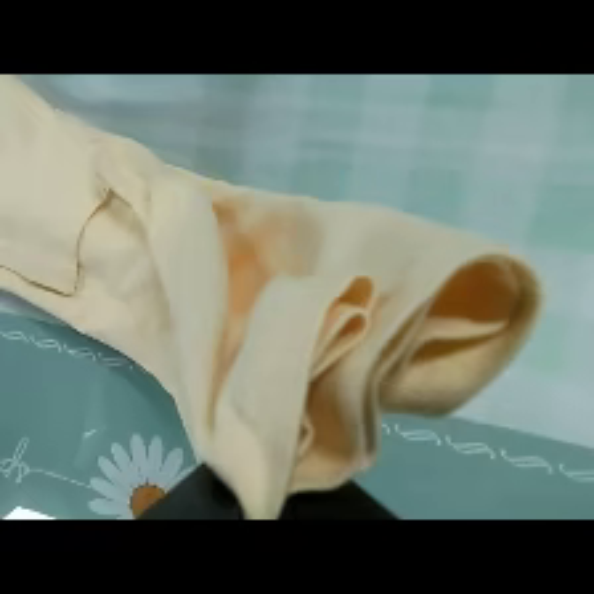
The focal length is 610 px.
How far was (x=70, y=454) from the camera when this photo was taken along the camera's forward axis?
0.525m

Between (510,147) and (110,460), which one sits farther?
(110,460)

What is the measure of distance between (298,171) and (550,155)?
158 millimetres

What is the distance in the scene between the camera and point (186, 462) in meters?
0.486

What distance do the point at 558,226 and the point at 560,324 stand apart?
60mm

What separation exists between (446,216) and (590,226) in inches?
3.24

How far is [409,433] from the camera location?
422mm

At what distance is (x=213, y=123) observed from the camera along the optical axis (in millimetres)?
440

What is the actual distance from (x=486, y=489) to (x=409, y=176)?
0.215 meters

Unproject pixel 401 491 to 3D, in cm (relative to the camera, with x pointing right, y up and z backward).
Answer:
(10.2, -11.4, -43.0)

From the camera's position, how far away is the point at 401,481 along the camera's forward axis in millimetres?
428

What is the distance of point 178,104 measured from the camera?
0.447m

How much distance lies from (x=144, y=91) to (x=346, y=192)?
0.567 ft

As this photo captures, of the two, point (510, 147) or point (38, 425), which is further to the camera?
point (38, 425)

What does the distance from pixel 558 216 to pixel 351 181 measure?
0.130 meters

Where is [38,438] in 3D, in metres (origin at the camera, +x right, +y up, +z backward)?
(-0.192, -0.095, -0.533)

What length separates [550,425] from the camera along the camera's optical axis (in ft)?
1.277

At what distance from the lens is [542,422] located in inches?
15.38

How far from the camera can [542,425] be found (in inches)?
15.39

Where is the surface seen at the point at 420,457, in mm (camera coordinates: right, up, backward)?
(113, -89, -422)
